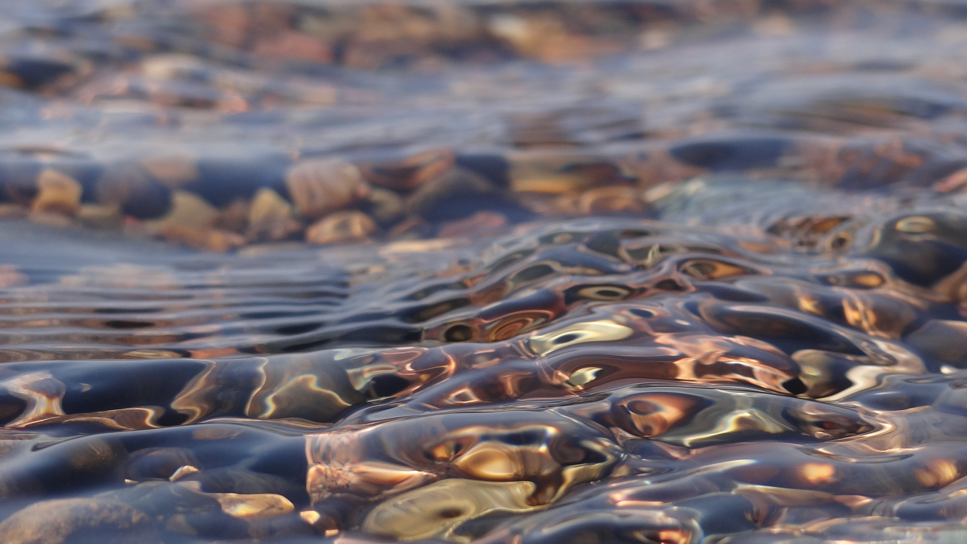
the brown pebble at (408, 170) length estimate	5.1cm
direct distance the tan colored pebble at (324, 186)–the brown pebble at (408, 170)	4.8cm
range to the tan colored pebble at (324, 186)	66.9cm
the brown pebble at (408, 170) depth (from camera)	68.6cm
